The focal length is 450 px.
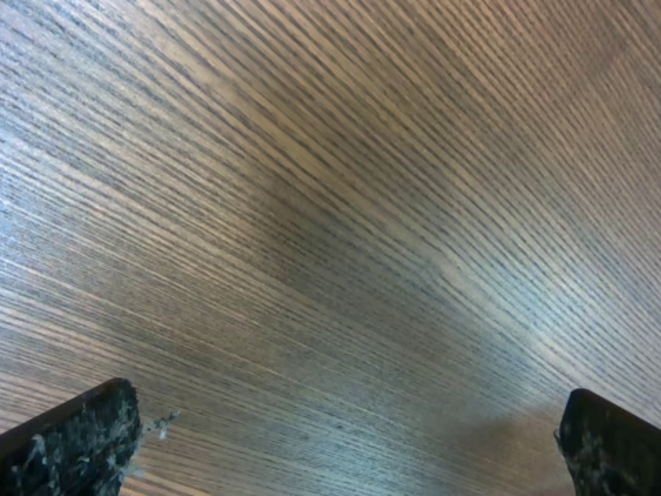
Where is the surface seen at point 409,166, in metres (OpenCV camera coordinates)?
(0.025, -0.026, 0.139)

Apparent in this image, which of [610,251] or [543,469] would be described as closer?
[610,251]

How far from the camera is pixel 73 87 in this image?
4.48 inches

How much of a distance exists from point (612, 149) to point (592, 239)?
35mm

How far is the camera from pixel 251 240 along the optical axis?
139 millimetres

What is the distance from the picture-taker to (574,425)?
0.089 m

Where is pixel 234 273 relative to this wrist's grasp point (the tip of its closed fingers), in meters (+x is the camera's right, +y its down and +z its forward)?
(-0.035, -0.026, 0.048)

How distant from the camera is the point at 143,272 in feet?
0.448

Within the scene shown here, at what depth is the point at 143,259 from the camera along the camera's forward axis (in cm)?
13.5

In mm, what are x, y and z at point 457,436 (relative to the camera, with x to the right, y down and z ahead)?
(57, 84, 196)

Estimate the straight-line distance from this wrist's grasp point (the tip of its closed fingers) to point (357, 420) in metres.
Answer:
0.092

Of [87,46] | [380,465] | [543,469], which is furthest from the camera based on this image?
[543,469]

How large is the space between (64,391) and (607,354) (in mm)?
217

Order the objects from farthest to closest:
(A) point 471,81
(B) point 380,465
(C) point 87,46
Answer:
(B) point 380,465 > (A) point 471,81 > (C) point 87,46

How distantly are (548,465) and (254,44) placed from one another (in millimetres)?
233

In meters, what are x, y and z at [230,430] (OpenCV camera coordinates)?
(-0.037, 0.068, 0.168)

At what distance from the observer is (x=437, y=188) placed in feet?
0.473

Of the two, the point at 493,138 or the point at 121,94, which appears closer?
the point at 121,94

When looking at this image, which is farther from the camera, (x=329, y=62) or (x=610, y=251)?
(x=610, y=251)

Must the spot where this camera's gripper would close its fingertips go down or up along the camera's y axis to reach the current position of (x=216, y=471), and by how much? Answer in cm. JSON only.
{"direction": "down", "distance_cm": 5.3}

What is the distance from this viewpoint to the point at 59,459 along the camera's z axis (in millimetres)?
74

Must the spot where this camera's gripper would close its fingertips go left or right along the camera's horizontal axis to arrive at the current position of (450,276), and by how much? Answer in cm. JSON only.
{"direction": "right", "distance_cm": 3.9}

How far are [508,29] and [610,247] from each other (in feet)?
0.314

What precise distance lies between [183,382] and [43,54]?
4.11 inches

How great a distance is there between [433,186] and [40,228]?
0.376ft

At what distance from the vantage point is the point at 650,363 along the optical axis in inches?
8.02

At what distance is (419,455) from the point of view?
196 mm
